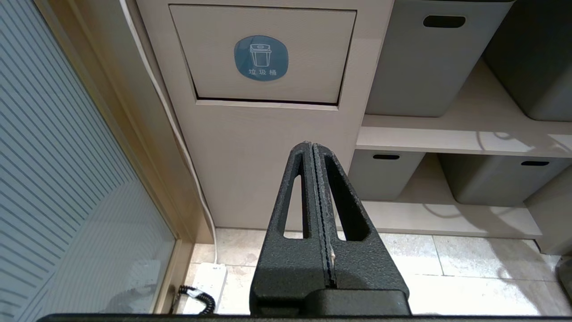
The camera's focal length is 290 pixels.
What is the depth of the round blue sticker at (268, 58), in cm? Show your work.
True size ≈ 9.9 cm
Edge pixels: (234, 58), (288, 58)
Size in the image = 288 - 234 = 54 px
Depth = focal length · true size / size in the image = 290 · 9.9 / 54 = 53.2 cm
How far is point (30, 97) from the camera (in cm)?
39.1
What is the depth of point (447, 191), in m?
1.111
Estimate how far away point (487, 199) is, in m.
1.031
